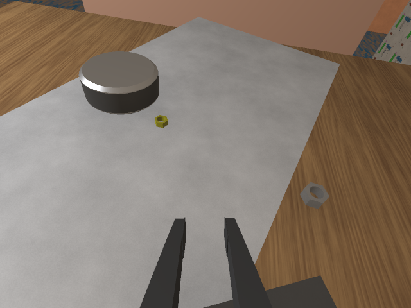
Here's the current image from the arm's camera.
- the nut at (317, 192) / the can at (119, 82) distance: 0.223 meters
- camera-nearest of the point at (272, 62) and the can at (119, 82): The can at (119, 82)
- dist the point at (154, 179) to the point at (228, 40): 0.321 meters
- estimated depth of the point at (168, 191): 0.208 meters
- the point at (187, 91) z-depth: 0.308 meters
